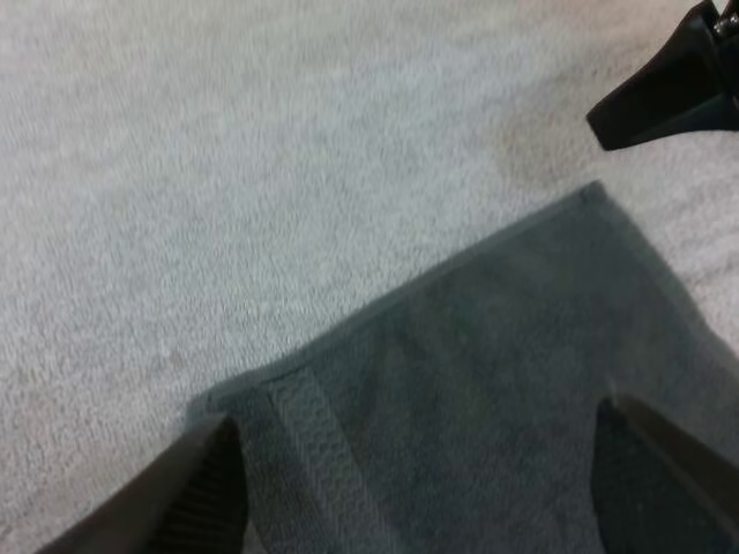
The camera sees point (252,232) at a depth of 33.9cm.
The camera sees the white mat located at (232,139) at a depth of 35.2cm.
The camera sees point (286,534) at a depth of 29.7cm.
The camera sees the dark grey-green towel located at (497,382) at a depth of 30.0cm.
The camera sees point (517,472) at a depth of 28.7cm.
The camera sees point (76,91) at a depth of 34.1cm.
